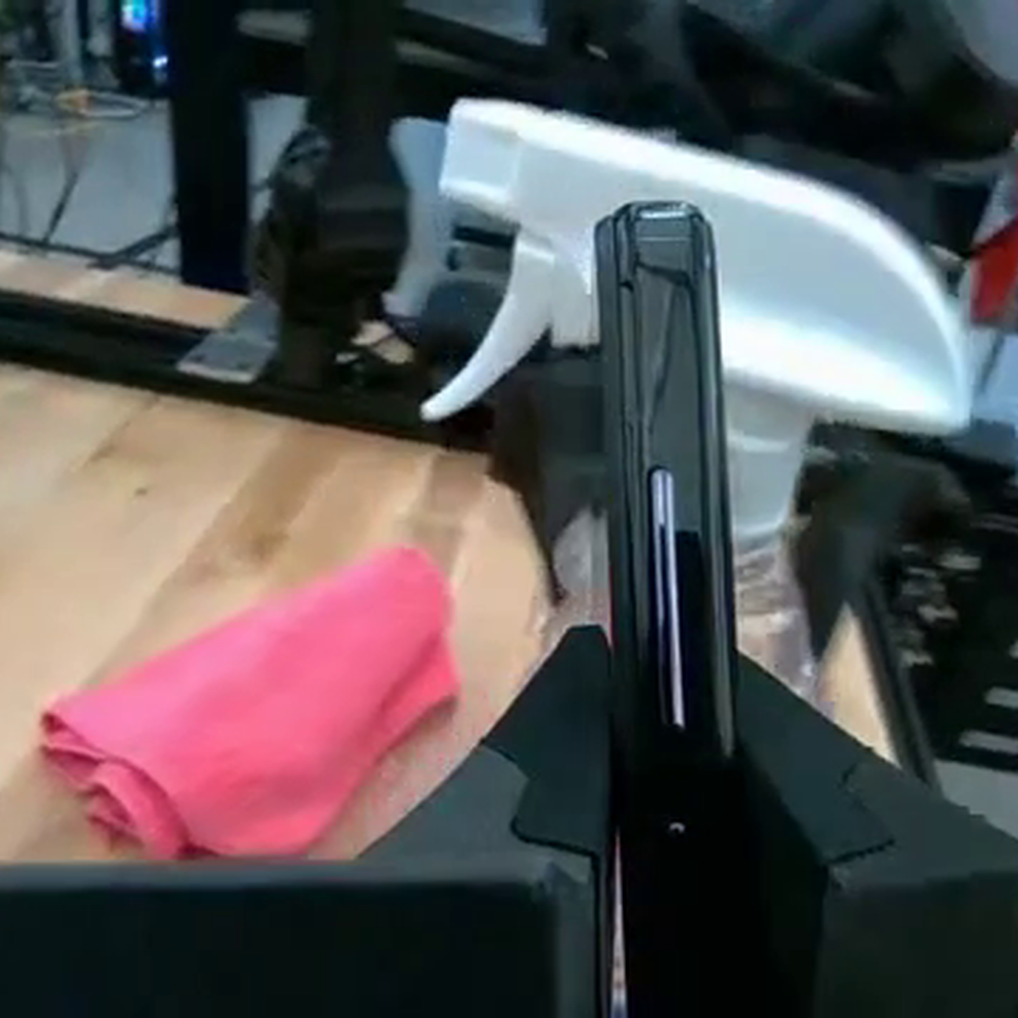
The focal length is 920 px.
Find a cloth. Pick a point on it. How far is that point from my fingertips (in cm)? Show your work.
Where the fingertips would meet: pixel (656, 679), depth ≈ 11.0 cm
Cloth: pixel (219, 750), depth ≈ 32.9 cm
Ahead = object depth - fingertip depth = 32.9 - 11.0 = 21.9 cm
Right of the fingertips ≈ -13.7 cm
Down from the fingertips ≈ 6.4 cm
Distance = √(ahead² + right² + down²) = √(21.9² + (-13.7)² + 6.4²) = 26.6 cm
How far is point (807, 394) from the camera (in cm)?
16.5
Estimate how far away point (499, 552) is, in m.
0.55
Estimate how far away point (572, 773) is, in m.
0.07
